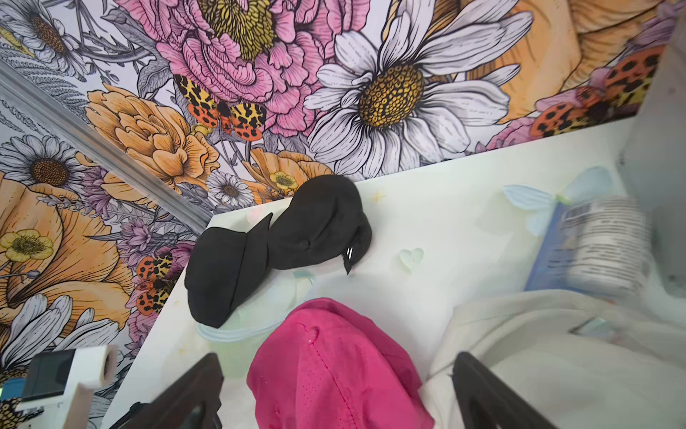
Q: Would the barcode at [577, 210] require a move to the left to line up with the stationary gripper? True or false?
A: True.
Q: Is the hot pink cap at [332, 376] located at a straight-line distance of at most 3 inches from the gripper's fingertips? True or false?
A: False.
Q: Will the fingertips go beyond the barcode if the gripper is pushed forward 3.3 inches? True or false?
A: False.
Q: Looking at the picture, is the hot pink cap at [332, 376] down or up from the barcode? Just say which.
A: Down.
